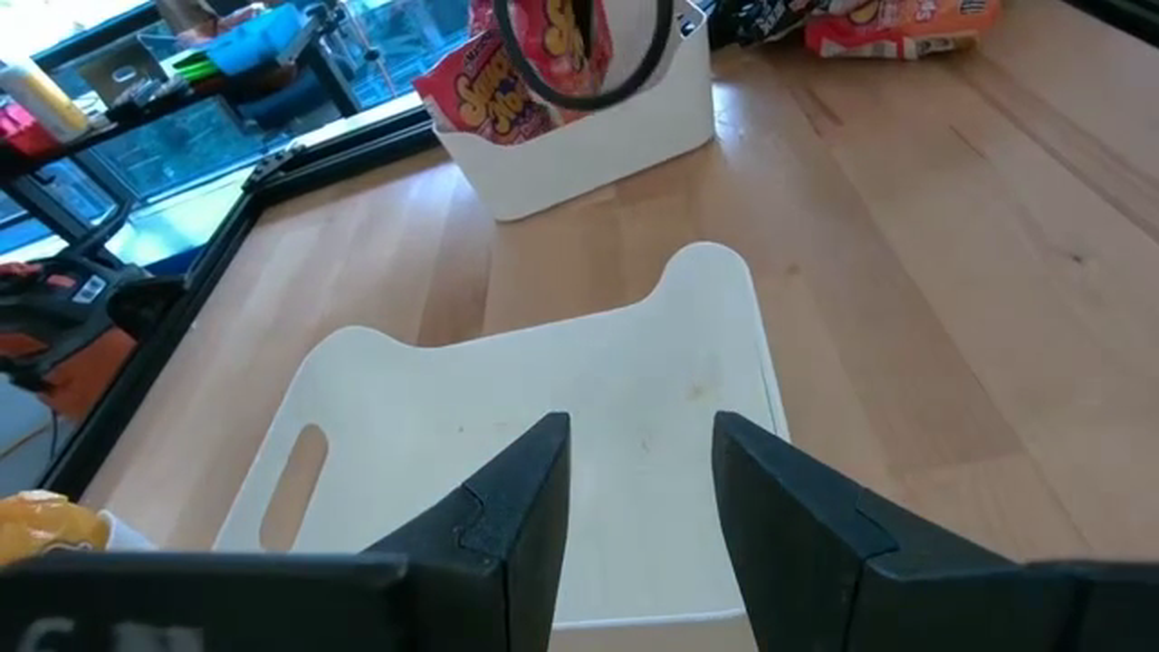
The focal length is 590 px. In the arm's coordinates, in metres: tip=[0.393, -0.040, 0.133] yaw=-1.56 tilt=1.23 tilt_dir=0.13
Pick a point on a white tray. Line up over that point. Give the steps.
White tray: pixel (645, 364)
Where the gripper would land: below the image
Error right in the image ≈ -0.015 m
Error up in the image ≈ 0.125 m
Image right, in the arm's axes = (cos(yaw), sin(yaw)) = (cos(-1.56), sin(-1.56)) = (0.011, -1.000)
Image up, in the arm's axes = (-sin(yaw), cos(yaw)) = (1.000, 0.011)
Move = error right × image right + error up × image up = -0.015 × (0.011, -1.000) + 0.125 × (1.000, 0.011) = (0.125, 0.016) m
Goal = tip + move = (0.393, -0.040) + (0.125, 0.016) = (0.518, -0.024) m
Distance to move = √(0.125² + 0.016²) = 0.126 m
Already lined up (within 0.02 m)? 0.126 ≥ 0.02, so no
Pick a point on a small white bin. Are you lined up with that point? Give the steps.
Small white bin: pixel (529, 174)
Where the gripper would land: below the image
Error right in the image ≈ -0.080 m
Error up in the image ≈ 0.317 m
Image right, in the arm's axes = (cos(yaw), sin(yaw)) = (cos(-1.56), sin(-1.56)) = (0.011, -1.000)
Image up, in the arm's axes = (-sin(yaw), cos(yaw)) = (1.000, 0.011)
Move = error right × image right + error up × image up = -0.080 × (0.011, -1.000) + 0.317 × (1.000, 0.011) = (0.316, 0.083) m
Goal = tip + move = (0.393, -0.040) + (0.316, 0.083) = (0.709, 0.043) m
Distance to move = √(0.316² + 0.083²) = 0.327 m
Lined up (within 0.02 m)? 0.327 ≥ 0.02, so no
